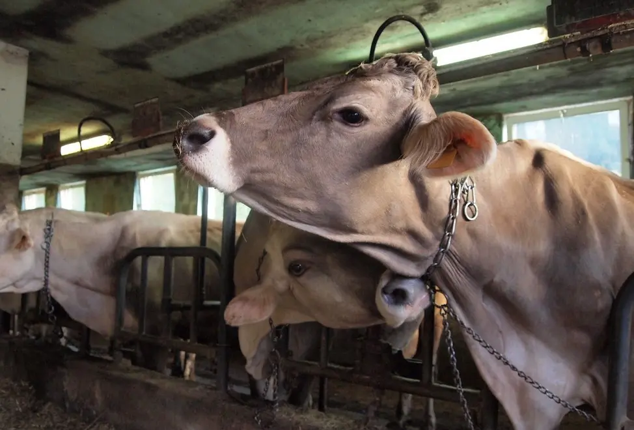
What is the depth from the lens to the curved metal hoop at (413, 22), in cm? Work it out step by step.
Edges: (369, 48), (432, 48)
Real span across the view ≈ 25.2 cm
Apparent span = 432 - 369 = 63 px
Focal length ≈ 530 px
Distance = focal length × real span / apparent span = 530 × 25.2 / 63 = 212.0 cm
